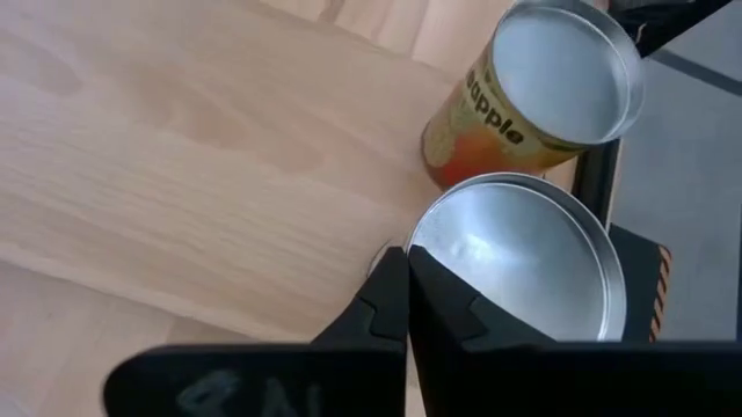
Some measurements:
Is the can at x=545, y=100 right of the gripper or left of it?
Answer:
Right.
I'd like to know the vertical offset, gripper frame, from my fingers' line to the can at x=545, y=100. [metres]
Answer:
Up: 0.04 meters.
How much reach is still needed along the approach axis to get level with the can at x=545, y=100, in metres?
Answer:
0.06 meters.
